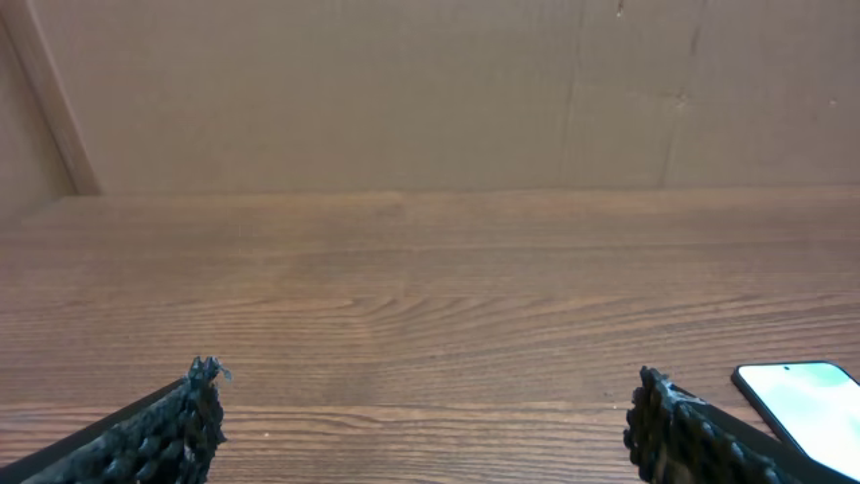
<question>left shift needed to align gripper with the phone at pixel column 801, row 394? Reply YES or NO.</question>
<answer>NO</answer>
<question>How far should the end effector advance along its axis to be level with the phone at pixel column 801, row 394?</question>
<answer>~0.146 m</answer>
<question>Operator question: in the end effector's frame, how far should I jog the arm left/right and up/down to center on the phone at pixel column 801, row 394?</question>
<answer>0.250 m to the right, 0.147 m down</answer>
